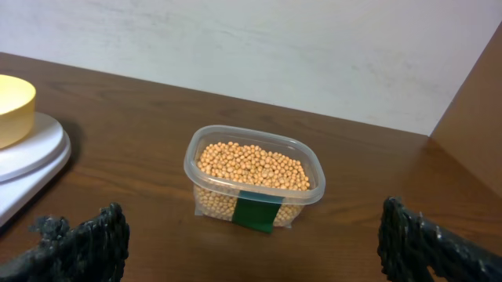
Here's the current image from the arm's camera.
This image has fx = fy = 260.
Determine how far the end effector tips are from the white scale seen at (x=34, y=159). A rough figure will do. Write numbers in words.
Answer: twenty-nine centimetres
Determine how far the end effector tips are from the pale-yellow bowl seen at (x=18, y=91). A rough figure will do. Write numbers in words.
Answer: thirty-six centimetres
